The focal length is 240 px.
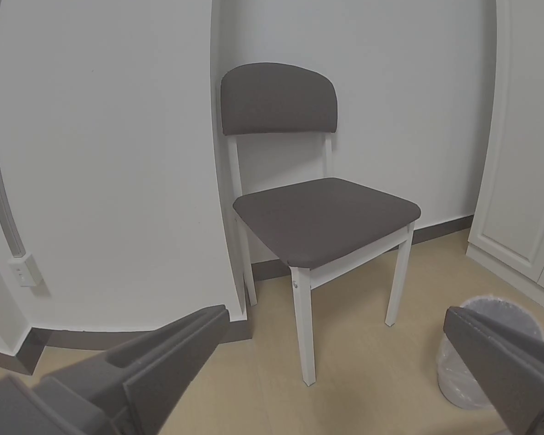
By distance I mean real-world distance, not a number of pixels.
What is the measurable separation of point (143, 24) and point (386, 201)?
0.704 metres

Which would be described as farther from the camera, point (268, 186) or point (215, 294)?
point (268, 186)

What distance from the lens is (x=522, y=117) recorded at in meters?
0.514

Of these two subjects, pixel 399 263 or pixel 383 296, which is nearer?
pixel 399 263

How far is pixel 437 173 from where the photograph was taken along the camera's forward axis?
0.964m

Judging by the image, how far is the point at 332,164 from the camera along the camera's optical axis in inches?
31.82

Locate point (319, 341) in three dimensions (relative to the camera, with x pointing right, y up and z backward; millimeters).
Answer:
(133, -394, -699)

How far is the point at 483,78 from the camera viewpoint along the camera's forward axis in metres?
0.774

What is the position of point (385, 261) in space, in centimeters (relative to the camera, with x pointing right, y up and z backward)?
(52.7, -21.8, -102.9)

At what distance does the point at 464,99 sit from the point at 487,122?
0.873 feet

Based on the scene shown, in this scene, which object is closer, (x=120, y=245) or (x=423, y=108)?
(x=120, y=245)

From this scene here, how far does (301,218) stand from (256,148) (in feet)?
1.227

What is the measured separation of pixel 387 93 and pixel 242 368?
42.35 inches

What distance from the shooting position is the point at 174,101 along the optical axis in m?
0.460

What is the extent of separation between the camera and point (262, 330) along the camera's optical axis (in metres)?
0.774

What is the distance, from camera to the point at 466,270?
0.854 metres

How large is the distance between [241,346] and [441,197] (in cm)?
115.0

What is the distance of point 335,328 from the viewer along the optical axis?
0.736 metres

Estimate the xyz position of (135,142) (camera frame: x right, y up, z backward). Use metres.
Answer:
(-0.302, 0.153, -0.481)

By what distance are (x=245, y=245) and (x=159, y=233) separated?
28.5 cm

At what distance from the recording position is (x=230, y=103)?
23.15 inches
